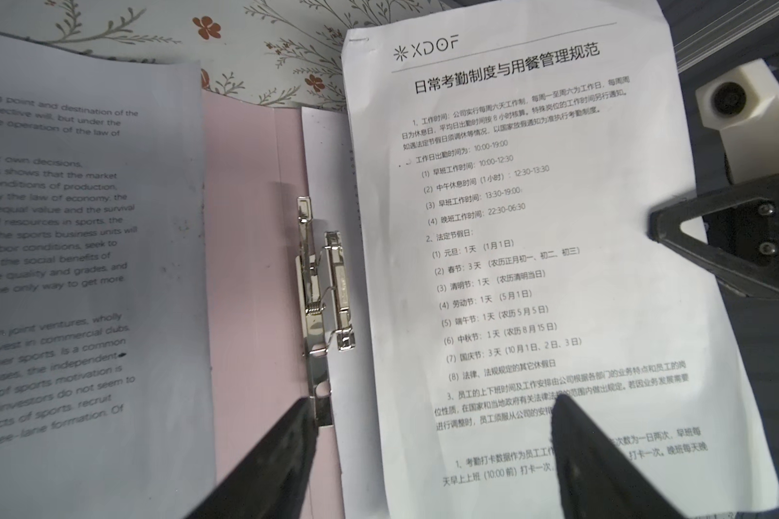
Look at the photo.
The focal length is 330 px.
Question: Looking at the image, how far left or right of the fingertips is the logo-headed sheet at pixel (521, 238)?
Answer: Should be 5.5 centimetres to the right.

Question: left/right + up/down from the gripper axis to the printed sheet at pixel (65, 264)
Answer: 17.0 centimetres to the left and 0.5 centimetres up should do it.

Question: Whether the metal clip at pixel (319, 299) is to the gripper's right.
Answer: no

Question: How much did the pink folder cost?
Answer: The price of the pink folder cannot be determined from the photo.

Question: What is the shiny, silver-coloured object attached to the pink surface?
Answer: It is a metal clip mechanism for holding papers in a folder.

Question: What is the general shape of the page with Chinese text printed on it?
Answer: The page is roughly rectangular.

